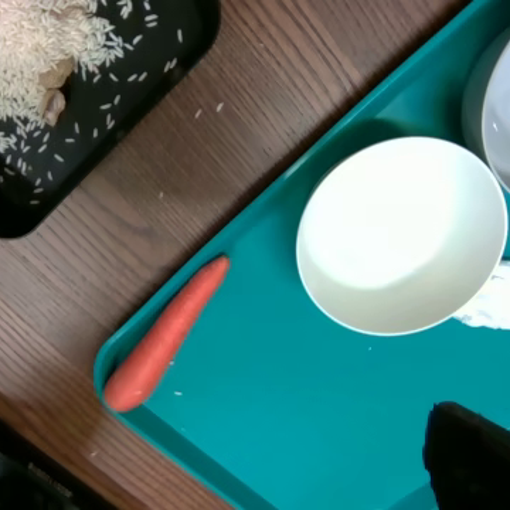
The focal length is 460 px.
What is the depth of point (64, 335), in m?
0.341
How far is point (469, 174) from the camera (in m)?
0.257
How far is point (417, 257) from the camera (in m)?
0.302
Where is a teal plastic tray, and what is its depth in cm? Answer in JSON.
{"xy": [293, 422], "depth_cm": 36.6}
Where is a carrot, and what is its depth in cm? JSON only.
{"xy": [136, 377], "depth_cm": 31.6}
